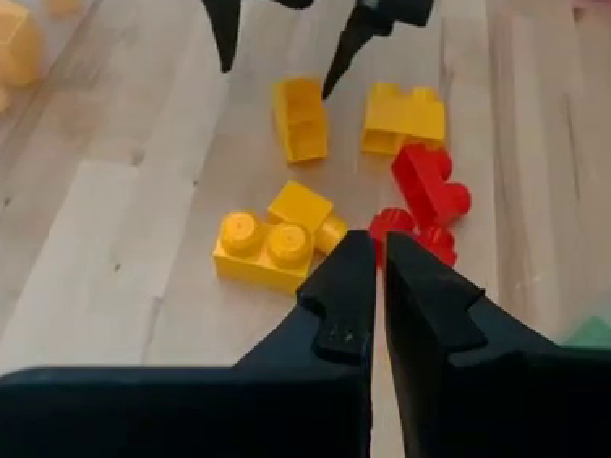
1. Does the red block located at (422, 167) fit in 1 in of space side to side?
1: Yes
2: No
2
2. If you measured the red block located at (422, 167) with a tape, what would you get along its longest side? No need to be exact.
3 in.
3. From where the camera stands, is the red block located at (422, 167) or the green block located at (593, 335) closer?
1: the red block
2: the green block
2
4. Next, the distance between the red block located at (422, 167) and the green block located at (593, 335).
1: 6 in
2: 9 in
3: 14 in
1
